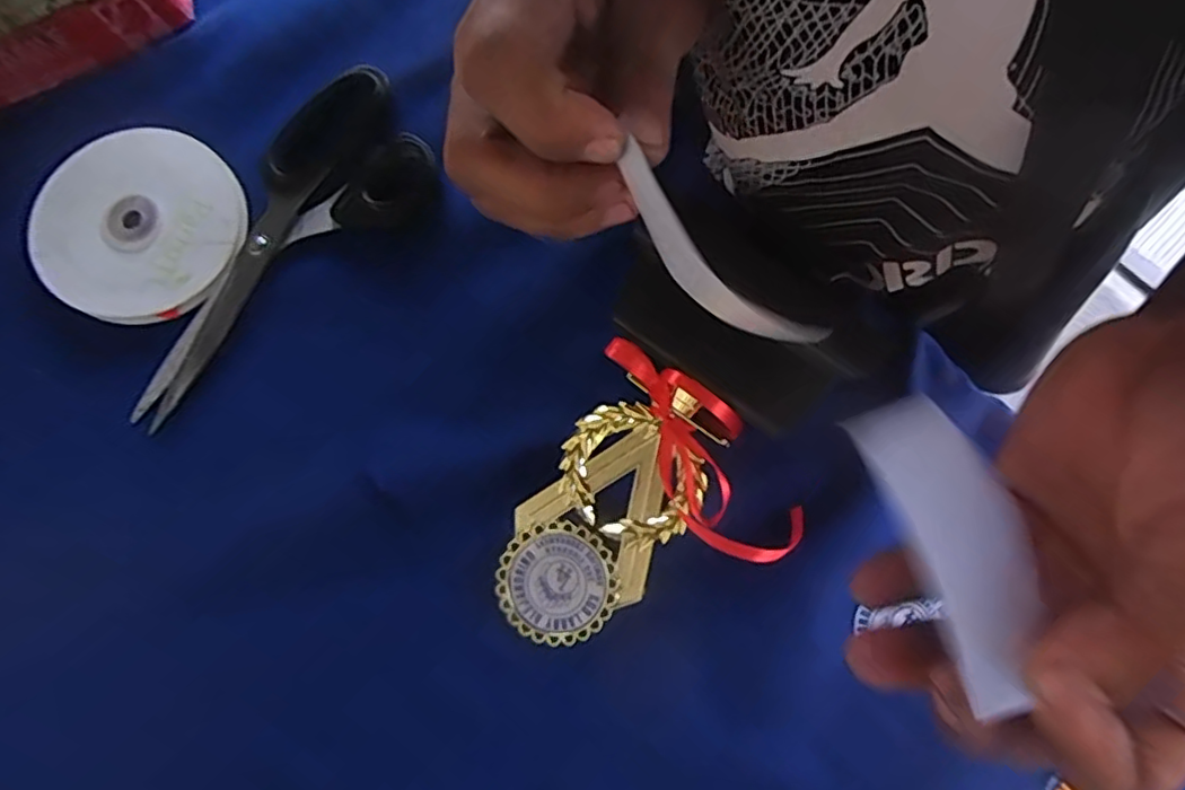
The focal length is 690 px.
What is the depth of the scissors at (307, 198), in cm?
37.3
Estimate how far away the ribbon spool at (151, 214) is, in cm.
37.2
